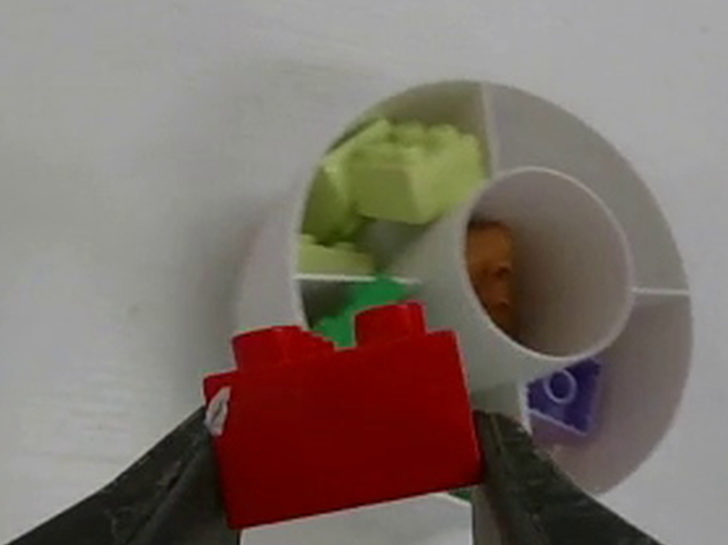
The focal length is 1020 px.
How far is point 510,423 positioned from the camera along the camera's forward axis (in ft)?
0.439

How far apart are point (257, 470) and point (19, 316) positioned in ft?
0.862

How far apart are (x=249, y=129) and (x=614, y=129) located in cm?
18.5

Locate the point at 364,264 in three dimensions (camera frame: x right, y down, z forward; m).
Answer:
(0.000, -0.002, 0.353)

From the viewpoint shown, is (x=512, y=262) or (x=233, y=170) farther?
(x=233, y=170)

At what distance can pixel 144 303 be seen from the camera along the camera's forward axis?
1.253ft

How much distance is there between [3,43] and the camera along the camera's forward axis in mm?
393

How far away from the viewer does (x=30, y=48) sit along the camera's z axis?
15.59 inches

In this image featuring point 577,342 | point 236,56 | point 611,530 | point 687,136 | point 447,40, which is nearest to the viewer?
point 611,530

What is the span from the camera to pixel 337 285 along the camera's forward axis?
1.015 ft

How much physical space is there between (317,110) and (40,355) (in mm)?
154

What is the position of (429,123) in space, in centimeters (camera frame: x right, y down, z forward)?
(2.3, -5.1, 35.6)

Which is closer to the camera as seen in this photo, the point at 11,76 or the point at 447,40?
the point at 11,76

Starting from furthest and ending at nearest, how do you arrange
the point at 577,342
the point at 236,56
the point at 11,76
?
the point at 236,56 > the point at 11,76 > the point at 577,342

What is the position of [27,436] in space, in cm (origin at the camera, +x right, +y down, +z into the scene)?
(-11.5, 5.7, 35.1)

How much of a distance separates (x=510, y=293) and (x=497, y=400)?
0.039 meters

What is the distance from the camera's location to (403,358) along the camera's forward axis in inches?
4.94

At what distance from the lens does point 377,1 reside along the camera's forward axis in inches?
18.32

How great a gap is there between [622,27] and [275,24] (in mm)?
187

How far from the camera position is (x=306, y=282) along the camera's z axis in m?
0.306

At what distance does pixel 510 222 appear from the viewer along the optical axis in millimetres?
346

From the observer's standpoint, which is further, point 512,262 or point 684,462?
point 684,462

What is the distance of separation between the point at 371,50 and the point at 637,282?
165 mm
